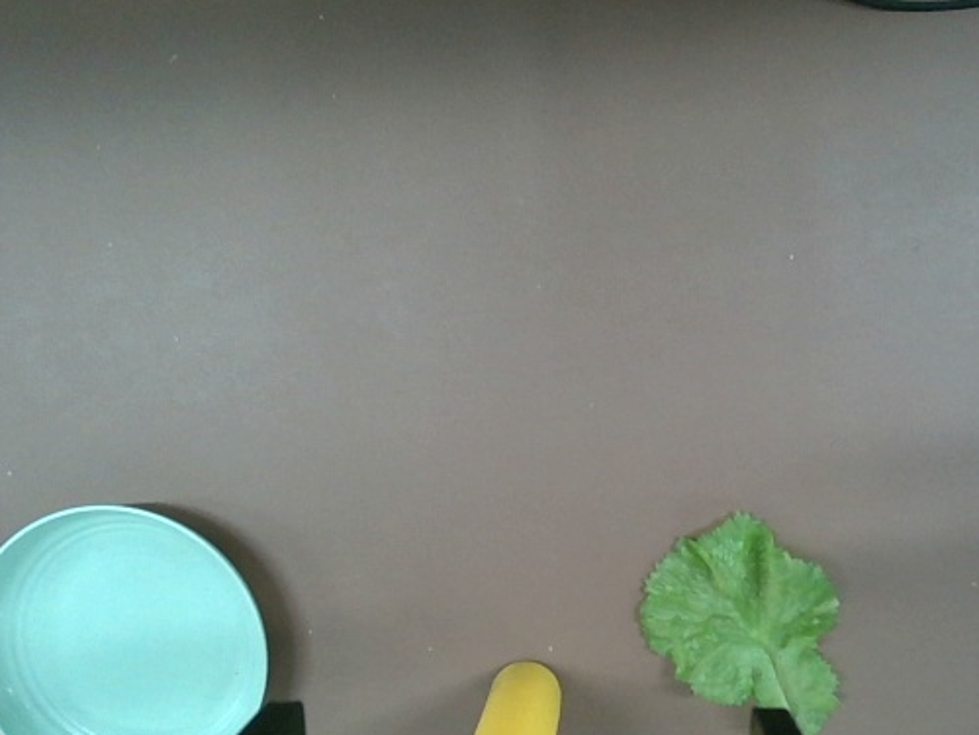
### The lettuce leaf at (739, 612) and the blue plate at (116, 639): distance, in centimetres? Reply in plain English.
Taking depth into account, the lettuce leaf at (739, 612) and the blue plate at (116, 639) are 42.0 centimetres apart.

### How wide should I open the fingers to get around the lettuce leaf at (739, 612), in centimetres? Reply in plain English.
Side to side, the width of the lettuce leaf at (739, 612) is about 14.4 centimetres.

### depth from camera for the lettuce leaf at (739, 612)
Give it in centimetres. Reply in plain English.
The lettuce leaf at (739, 612) is at a depth of 49.0 centimetres.

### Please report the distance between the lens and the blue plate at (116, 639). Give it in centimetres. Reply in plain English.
Relative to the camera, the blue plate at (116, 639) sits at a depth of 51.1 centimetres.

